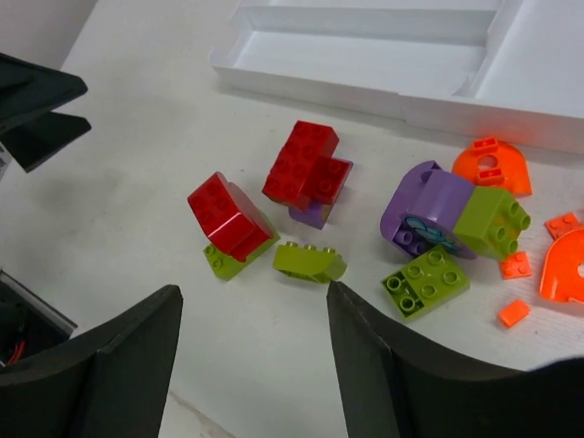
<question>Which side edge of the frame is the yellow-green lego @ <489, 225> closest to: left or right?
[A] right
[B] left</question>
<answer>A</answer>
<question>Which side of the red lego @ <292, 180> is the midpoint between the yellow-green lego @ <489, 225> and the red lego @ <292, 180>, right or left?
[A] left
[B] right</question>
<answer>B</answer>
